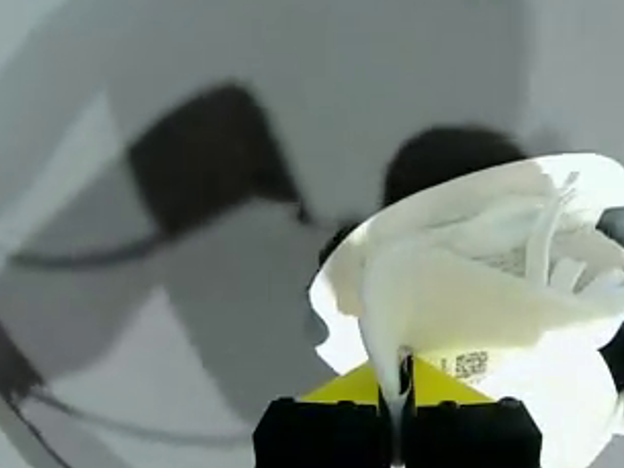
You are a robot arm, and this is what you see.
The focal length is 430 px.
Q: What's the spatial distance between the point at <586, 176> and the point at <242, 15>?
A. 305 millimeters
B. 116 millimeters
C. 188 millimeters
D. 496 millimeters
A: C. 188 millimeters
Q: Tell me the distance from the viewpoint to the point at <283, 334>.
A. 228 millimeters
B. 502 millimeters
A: A. 228 millimeters
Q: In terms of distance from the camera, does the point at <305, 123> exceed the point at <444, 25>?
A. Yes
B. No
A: A. Yes
